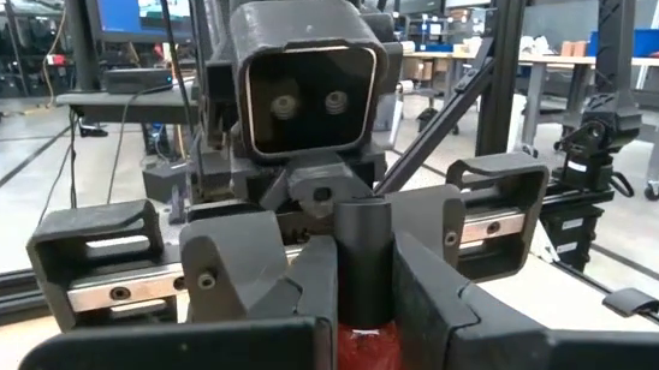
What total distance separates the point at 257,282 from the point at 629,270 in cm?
231.8

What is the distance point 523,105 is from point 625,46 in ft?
10.883

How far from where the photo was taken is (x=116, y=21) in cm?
79.3

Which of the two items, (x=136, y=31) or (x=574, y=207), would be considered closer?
(x=574, y=207)

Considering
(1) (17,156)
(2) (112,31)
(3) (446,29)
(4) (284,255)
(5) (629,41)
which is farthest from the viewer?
(3) (446,29)

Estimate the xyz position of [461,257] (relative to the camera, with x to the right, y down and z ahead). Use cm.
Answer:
(6.0, 3.3, 17.8)

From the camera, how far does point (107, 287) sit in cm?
13.0

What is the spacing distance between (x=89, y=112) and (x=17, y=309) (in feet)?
2.146

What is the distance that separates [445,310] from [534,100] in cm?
399.0

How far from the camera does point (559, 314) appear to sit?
384mm

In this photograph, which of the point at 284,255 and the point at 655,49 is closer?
the point at 284,255

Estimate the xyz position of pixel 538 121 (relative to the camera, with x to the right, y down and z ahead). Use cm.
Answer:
(193.4, -58.6, 358.2)

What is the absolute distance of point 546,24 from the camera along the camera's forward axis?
4.138 metres

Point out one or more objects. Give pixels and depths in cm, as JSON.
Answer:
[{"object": "red nail polish bottle", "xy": [361, 360], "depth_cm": 9.7}]

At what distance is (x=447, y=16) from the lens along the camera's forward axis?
4.614 m

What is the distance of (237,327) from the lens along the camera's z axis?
1.43 inches

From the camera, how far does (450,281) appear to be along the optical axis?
2.95 inches

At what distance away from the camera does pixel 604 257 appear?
198.7 cm
